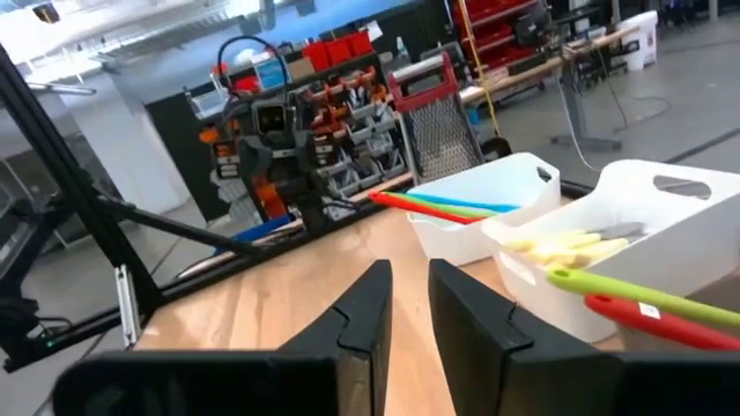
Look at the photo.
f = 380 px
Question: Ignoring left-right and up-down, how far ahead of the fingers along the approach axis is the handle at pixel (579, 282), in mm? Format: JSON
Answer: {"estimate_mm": 110}

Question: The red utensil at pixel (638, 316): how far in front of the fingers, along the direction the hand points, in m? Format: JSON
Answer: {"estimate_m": 0.085}

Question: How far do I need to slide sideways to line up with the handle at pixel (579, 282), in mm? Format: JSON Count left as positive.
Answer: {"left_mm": -122}

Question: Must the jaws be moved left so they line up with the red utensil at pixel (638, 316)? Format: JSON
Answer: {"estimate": false}

